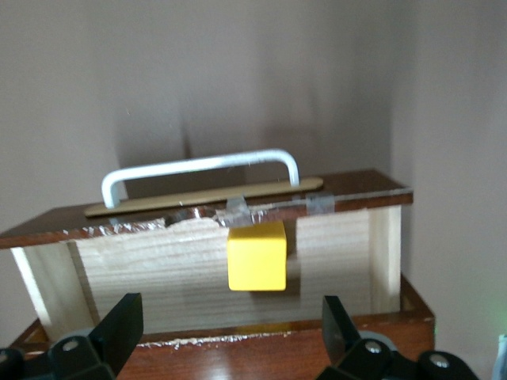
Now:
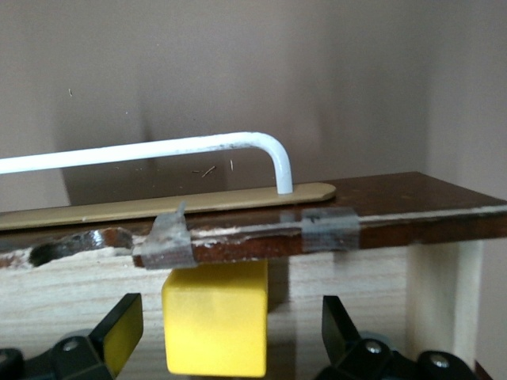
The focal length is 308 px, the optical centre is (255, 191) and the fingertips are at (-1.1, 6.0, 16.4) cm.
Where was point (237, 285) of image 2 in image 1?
[269, 237]
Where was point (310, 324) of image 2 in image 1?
[310, 266]
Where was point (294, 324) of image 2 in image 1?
[299, 266]
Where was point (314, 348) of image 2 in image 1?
[312, 282]
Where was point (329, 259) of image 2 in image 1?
[321, 224]
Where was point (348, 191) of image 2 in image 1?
[330, 183]
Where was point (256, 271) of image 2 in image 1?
[278, 230]
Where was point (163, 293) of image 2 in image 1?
[227, 243]
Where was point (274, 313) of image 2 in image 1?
[287, 259]
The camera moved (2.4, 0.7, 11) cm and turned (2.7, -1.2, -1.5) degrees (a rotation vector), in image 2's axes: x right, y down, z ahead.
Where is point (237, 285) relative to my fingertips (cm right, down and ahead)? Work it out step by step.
Same point in image 1: (269, 237)
Lens distortion: small
Without the rotation = (269, 237) rotated by (-2.7, 1.2, 1.5) degrees = (274, 252)
Parallax in x = 274 − 237 = 37 px
Pixels from centre = 274 − 255 = 19 px
Depth = (focal length × move right − pixels from centre × move ahead) / parallax = (308 × 2.4 − 19 × 11) / 37 = (739.2 − 209) / 37 = 530.2 / 37 = 14.3 cm
Right of the camera = (x − centre x) × depth / focal length = (237 − 255) × 14.3 / 308 = -0.8 cm
Down from the camera = (y − centre y) × depth / focal length = (285 − 191) × 14.3 / 308 = 4.4 cm
From the fingertips = (right, down, depth) − fingertips = (-0.8, 4.4, 14.3) − (-1.1, 6.0, 16.4) = (0.3, -1.6, -2.1) cm
Would closing now pinch that exact spot? maybe
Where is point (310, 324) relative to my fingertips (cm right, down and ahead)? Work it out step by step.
Same point in image 1: (310, 266)
Lens distortion: small
Without the rotation = (310, 266) rotated by (-2.7, 1.2, 1.5) degrees = (315, 283)
Parallax in y = 283 − 324 = -41 px
Pixels from centre = 283 − 191 = 92 px
Depth = (focal length × move down − pixels from centre × move ahead) / parallax = (308 × 0.7 − 92 × 11) / (-41) = (215.6 − 1012) / (-41) = -796.4 / (-41) = 19.4 cm
Right of the camera = (x − centre x) × depth / focal length = (310 − 255) × 19.4 / 308 = 3.5 cm
Down from the camera = (y − centre y) × depth / focal length = (324 − 191) × 19.4 / 308 = 8.4 cm
From the fingertips = (right, down, depth) − fingertips = (3.5, 8.4, 19.4) − (-1.1, 6.0, 16.4) = (4.6, 2.4, 3.0) cm
Would closing now pinch that exact spot? no
